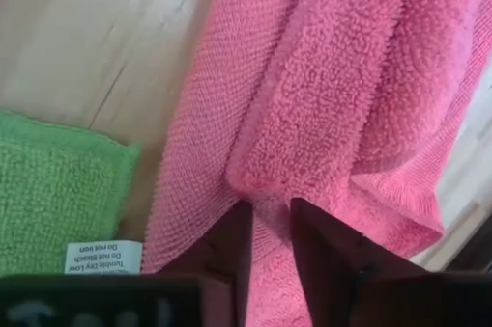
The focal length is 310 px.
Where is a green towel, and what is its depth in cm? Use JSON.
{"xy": [30, 177], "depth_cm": 8.5}
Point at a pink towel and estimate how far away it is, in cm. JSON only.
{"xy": [339, 63], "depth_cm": 10.4}
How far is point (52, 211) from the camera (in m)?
0.090
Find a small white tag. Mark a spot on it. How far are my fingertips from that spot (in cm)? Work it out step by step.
Where the fingertips would meet: pixel (272, 207), depth ≈ 10.9 cm
Small white tag: pixel (101, 258), depth ≈ 10.0 cm
Forward = object depth - fingertip depth = 10.0 - 10.9 = -0.9 cm
Right of the fingertips ≈ -5.6 cm
Down from the fingertips ≈ 1.5 cm
Straight-line distance = sqrt(forward^2 + right^2 + down^2) = sqrt((-0.9)^2 + (-5.6)^2 + 1.5^2) = 5.9 cm
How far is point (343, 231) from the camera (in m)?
0.081
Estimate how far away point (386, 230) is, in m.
0.155
